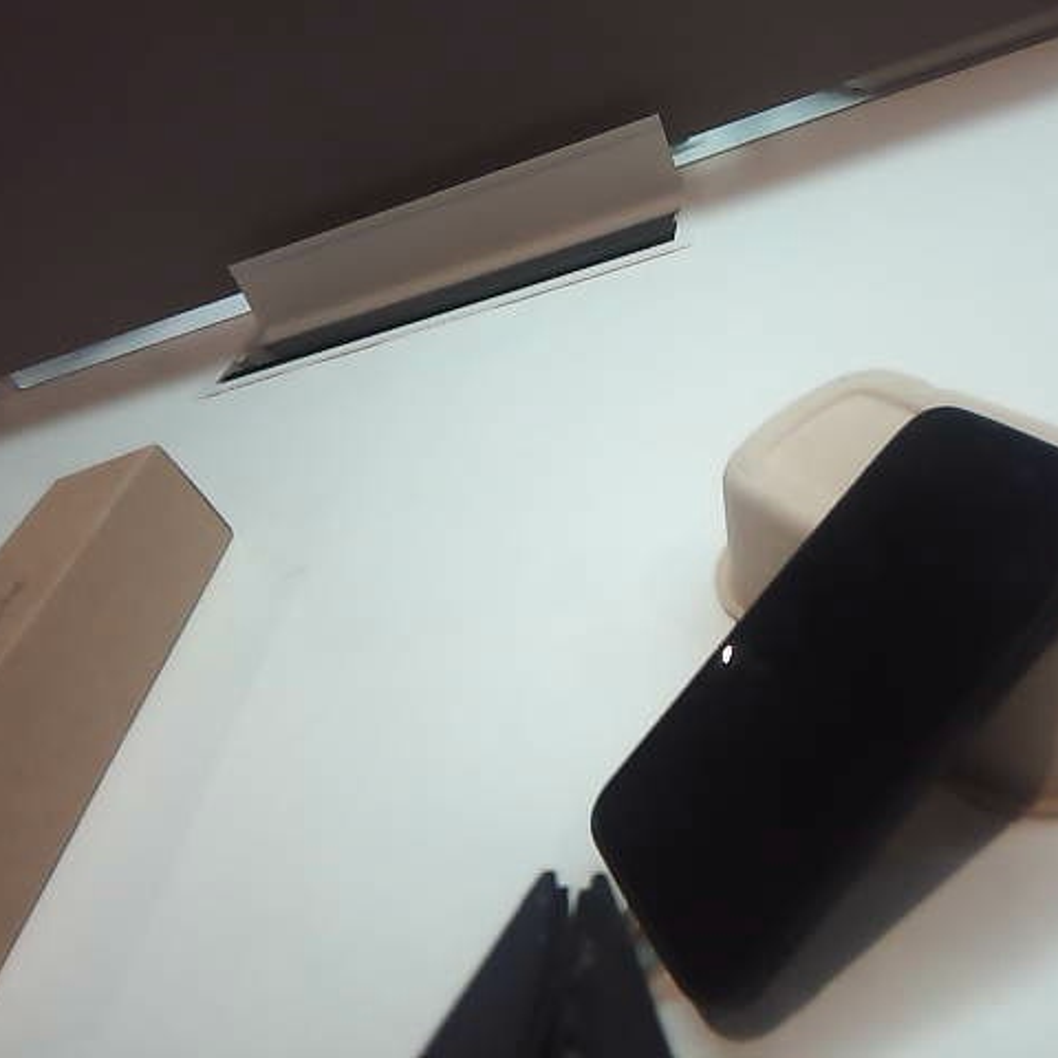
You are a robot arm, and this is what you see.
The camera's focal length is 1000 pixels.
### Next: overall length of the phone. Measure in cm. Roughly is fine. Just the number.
16

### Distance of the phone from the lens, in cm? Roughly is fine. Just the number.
25

